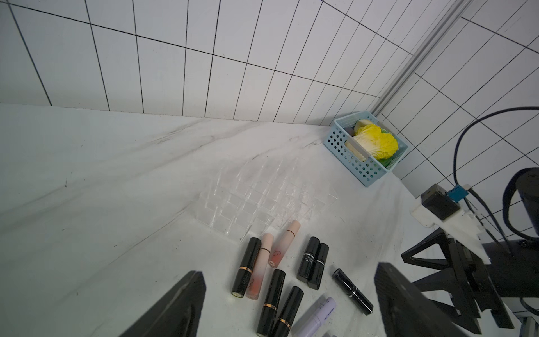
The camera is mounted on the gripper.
Q: How far is the organizer @ (261, 194) from my fingertips?
a: 7 inches
b: 12 inches
A: b
